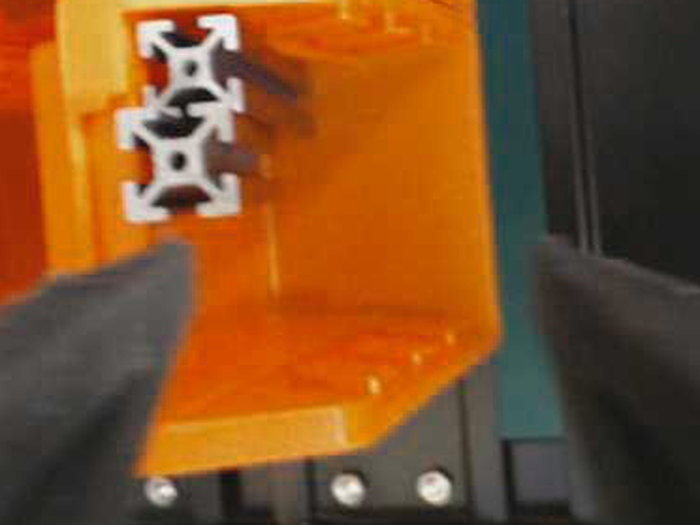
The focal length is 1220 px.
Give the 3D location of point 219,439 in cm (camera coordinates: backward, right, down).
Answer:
(-24.9, -2.7, 3.6)

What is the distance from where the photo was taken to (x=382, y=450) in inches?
15.49

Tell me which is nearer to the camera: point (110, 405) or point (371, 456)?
point (110, 405)

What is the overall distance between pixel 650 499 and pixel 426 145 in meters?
0.267

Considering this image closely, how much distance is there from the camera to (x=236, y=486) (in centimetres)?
40.2

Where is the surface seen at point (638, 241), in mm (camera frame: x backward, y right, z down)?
(-384, 91, -7)

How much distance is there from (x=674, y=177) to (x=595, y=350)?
0.257 metres

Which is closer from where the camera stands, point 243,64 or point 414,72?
point 243,64

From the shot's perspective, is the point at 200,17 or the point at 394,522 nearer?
the point at 200,17

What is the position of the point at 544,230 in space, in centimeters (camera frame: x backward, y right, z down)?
(-39.6, 6.3, -1.0)

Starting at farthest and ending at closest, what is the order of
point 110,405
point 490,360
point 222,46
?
point 490,360 > point 222,46 > point 110,405

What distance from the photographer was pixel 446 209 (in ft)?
1.266

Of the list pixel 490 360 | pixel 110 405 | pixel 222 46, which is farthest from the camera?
pixel 490 360

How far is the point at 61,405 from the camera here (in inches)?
3.73

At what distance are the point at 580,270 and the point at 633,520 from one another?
0.030 m

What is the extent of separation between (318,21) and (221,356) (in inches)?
3.61

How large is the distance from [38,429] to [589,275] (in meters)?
0.071

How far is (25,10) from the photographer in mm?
417

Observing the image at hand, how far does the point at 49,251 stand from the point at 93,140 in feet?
0.105

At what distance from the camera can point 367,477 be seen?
15.56 inches

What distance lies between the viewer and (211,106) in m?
0.215

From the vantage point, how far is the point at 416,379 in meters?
0.303

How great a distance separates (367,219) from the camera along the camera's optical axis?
1.290 feet
